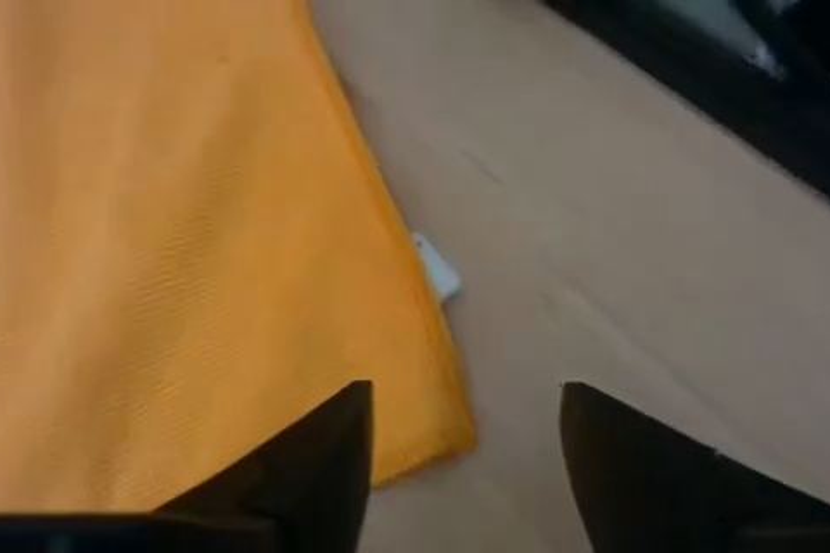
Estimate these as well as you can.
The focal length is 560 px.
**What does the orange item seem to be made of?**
It seems to be made of woven or knitted fabric.

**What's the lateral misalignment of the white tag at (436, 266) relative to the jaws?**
8 millimetres to the left

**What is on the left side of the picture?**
It is an orange cloth lying on a pale surface.

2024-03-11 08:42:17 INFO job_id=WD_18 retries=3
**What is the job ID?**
The job ID is WD_18.

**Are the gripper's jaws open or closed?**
Open

